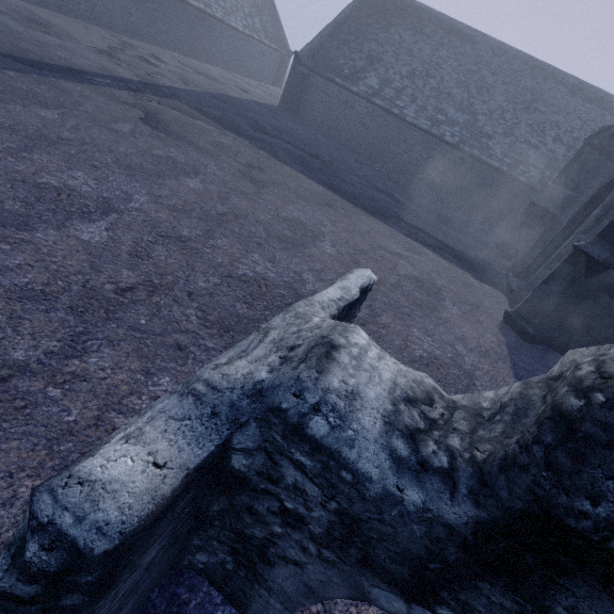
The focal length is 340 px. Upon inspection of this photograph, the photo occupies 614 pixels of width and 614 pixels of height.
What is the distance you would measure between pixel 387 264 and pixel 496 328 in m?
3.08

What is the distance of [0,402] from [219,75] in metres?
27.4

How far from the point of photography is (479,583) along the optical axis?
1261 millimetres

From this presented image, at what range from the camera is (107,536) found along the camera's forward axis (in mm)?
1017

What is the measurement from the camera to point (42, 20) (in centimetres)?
1434

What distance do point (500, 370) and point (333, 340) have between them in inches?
249

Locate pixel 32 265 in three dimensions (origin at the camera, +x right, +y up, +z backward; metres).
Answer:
(-3.16, 0.46, -3.95)

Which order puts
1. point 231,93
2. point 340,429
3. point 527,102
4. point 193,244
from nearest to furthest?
point 340,429, point 193,244, point 231,93, point 527,102

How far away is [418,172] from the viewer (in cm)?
2219

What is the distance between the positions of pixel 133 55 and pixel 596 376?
71.1 feet

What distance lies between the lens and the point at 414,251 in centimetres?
1063

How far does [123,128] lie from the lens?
8.57 m

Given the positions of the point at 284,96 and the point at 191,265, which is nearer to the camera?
the point at 191,265

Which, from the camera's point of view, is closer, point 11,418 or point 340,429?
point 340,429

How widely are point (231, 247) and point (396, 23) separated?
26094 mm

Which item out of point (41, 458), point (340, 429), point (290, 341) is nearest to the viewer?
point (340, 429)

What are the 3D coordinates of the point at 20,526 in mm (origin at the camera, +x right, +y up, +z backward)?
(-923, -709, -1076)

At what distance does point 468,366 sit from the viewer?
6.31m

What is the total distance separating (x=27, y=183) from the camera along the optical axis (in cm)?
515

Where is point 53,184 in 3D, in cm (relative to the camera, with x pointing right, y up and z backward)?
(-396, 190, -541)

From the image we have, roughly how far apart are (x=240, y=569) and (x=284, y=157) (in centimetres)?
1331

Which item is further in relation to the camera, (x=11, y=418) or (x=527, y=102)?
(x=527, y=102)

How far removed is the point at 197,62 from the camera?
24760 millimetres
